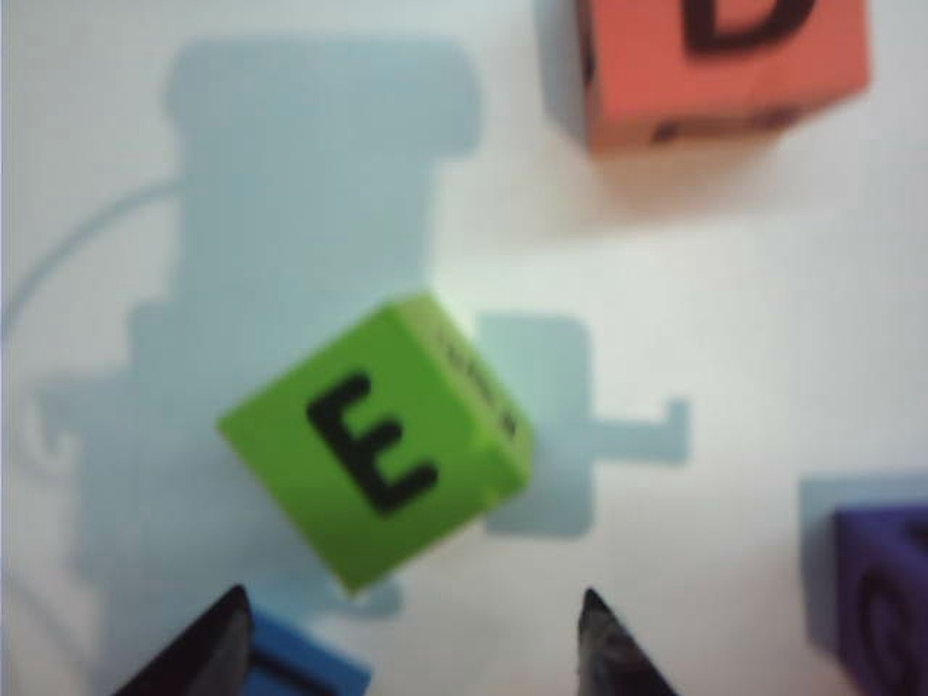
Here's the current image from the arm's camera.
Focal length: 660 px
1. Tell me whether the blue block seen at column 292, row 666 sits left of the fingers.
Yes
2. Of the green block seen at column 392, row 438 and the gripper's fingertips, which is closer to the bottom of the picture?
The gripper's fingertips
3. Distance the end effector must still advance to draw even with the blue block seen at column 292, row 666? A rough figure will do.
5 cm
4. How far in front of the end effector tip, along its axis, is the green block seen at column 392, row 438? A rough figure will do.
5 cm
